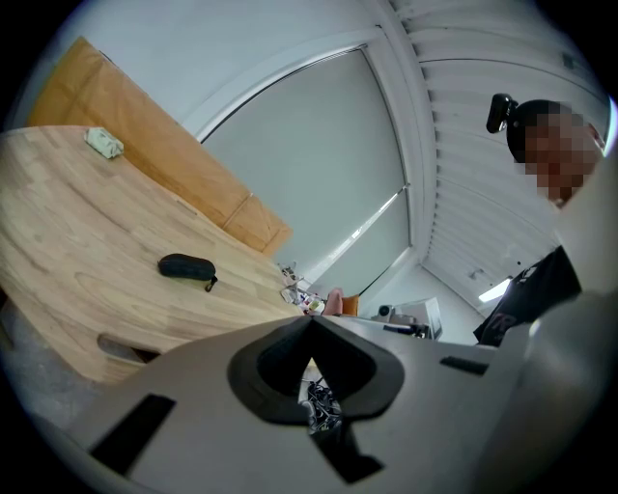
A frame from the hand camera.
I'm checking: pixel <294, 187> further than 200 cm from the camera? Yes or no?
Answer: No
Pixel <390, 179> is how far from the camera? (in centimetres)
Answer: Approx. 153.7 cm
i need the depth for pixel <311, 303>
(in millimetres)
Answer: Approx. 1696 mm
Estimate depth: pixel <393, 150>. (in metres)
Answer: Approx. 1.322 m
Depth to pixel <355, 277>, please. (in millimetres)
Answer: Approx. 2395 mm
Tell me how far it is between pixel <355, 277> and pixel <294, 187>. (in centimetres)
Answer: Approx. 188.5 cm
